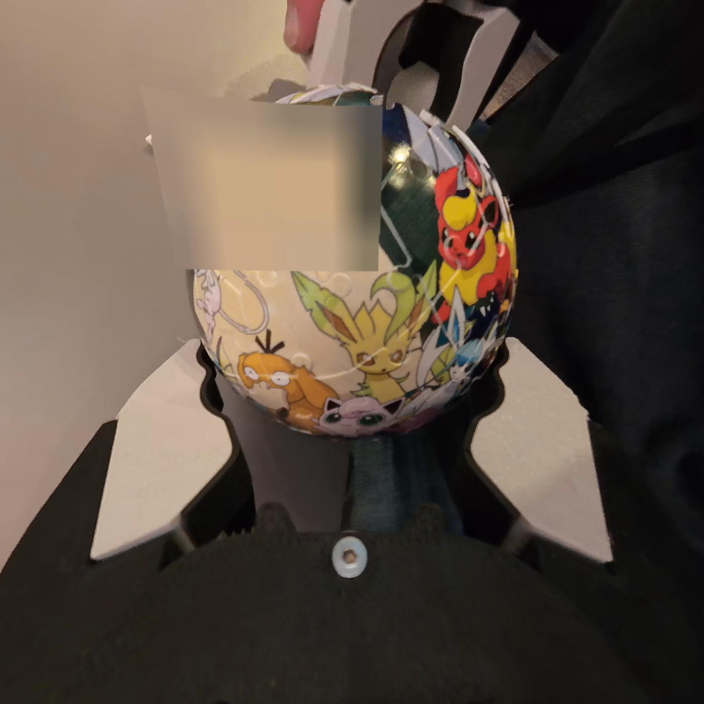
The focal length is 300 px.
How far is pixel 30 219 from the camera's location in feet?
0.458

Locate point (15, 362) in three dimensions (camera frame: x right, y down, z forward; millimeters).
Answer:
(-152, 5, 133)

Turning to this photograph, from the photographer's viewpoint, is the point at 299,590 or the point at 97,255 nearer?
the point at 299,590

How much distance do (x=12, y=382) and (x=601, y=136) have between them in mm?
310

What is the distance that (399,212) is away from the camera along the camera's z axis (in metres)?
0.068

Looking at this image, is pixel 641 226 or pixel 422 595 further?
pixel 641 226

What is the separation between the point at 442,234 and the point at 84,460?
0.100 metres

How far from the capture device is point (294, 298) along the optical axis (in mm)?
71

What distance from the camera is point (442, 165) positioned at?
0.237 ft

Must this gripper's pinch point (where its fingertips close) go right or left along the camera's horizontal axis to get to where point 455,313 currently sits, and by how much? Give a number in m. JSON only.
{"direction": "right", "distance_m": 0.027}

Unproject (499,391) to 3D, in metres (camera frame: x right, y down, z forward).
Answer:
(0.044, 0.012, 0.089)

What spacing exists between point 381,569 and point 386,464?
0.640 ft

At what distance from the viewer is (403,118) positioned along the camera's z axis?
7.2cm

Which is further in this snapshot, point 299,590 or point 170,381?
point 170,381

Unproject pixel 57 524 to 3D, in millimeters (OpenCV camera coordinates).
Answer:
(-57, 33, 57)

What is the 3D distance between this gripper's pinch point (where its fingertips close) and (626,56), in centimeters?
18.8

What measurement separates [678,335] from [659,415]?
0.120ft

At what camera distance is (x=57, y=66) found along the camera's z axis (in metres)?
0.148

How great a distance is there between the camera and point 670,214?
0.430ft

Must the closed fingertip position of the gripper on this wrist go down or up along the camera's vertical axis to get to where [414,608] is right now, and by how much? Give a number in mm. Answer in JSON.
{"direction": "down", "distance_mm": 48}

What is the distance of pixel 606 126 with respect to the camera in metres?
0.152

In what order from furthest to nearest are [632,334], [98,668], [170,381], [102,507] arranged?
[632,334]
[170,381]
[102,507]
[98,668]

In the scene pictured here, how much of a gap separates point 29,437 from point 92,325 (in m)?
0.056

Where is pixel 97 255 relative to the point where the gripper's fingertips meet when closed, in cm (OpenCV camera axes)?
(-12.9, -3.8, 0.7)

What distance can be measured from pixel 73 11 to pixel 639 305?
1.039 feet

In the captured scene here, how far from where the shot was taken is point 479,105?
0.515 feet

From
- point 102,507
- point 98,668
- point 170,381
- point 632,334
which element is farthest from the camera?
point 632,334
